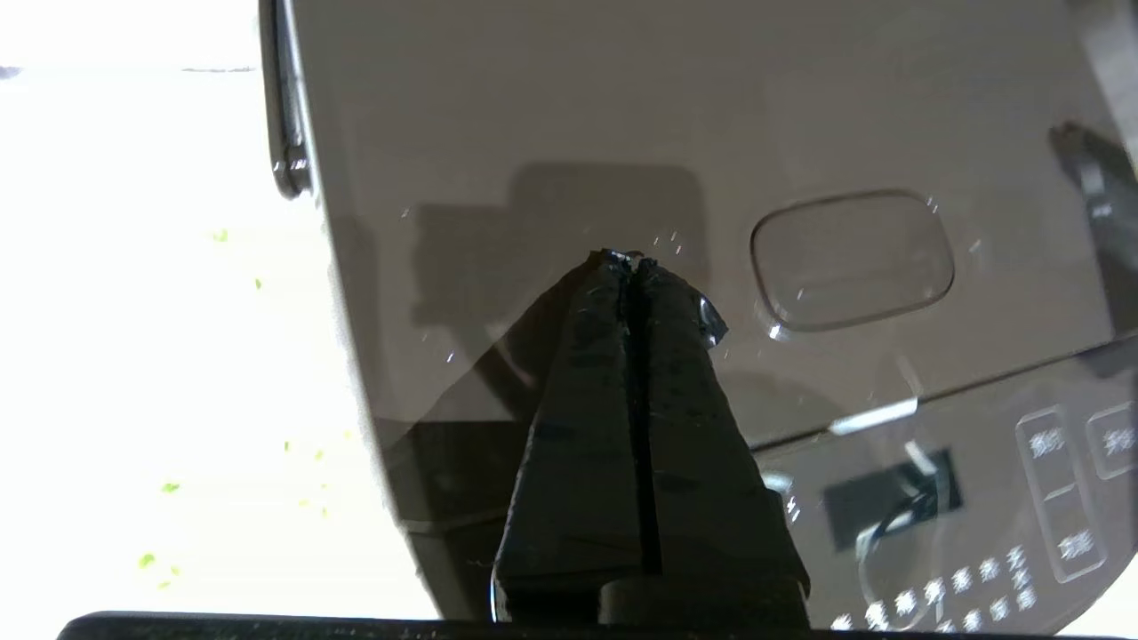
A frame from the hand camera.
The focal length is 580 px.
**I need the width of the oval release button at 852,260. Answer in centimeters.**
3.9 centimeters

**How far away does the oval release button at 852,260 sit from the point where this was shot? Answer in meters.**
0.171 meters

